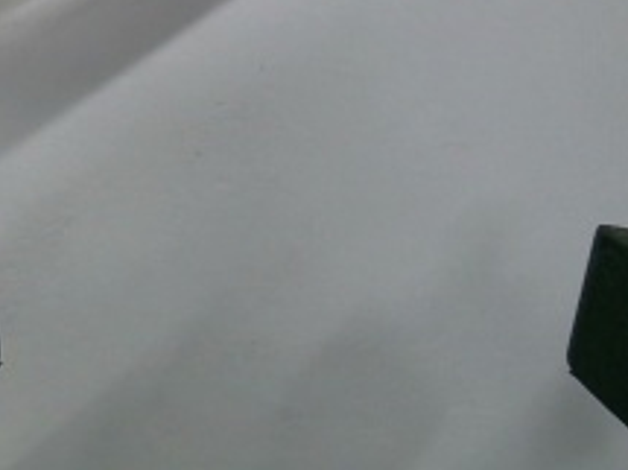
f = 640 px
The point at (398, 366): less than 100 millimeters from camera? Nope
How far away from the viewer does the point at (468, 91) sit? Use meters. Approximately 0.160 meters.
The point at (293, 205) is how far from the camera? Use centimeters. It's 14.6 centimeters away.
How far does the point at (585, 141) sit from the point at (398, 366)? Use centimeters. My estimate is 7.0 centimeters.
